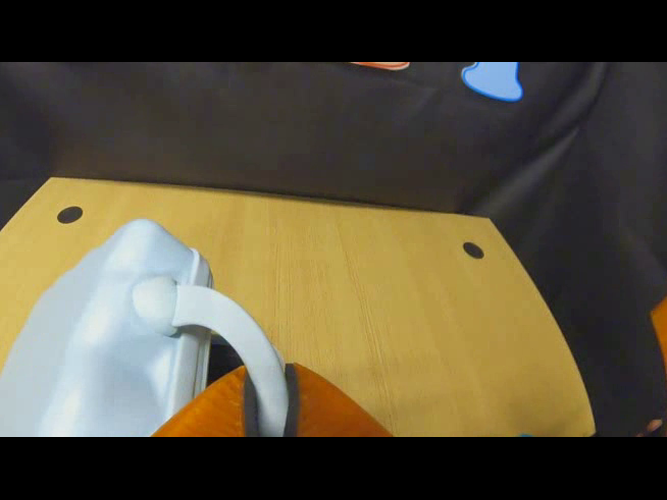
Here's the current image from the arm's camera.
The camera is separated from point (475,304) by 562 millimetres.
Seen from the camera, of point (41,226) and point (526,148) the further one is point (526,148).
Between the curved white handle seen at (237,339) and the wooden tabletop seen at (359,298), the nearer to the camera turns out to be the curved white handle.
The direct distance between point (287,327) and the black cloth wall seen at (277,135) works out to 367 millimetres.
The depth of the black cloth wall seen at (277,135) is 537 millimetres.
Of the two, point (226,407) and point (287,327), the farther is point (287,327).
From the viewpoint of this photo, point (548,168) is 591 millimetres away.
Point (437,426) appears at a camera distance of 362 millimetres.
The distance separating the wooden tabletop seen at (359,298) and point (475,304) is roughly 238 millimetres.
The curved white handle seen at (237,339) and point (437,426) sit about 375 millimetres from each other.
